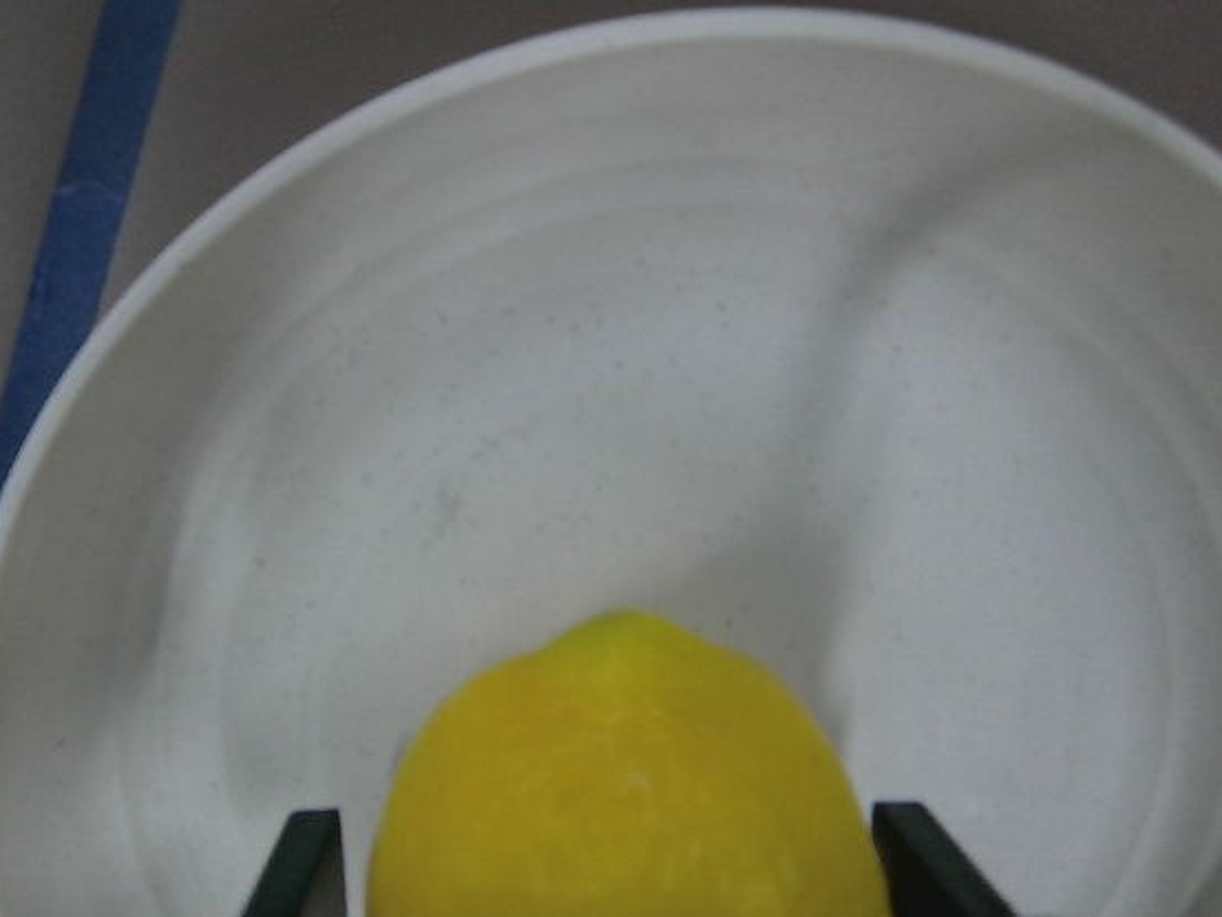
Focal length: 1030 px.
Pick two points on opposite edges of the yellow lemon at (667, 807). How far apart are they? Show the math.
Real size ≈ 5.7 cm
Opposite edges: (387, 807), (858, 807)
Size in the image = 858 - 387 = 471 px
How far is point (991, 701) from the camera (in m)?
0.153
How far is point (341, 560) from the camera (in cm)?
15.0
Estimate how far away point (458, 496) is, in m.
0.148
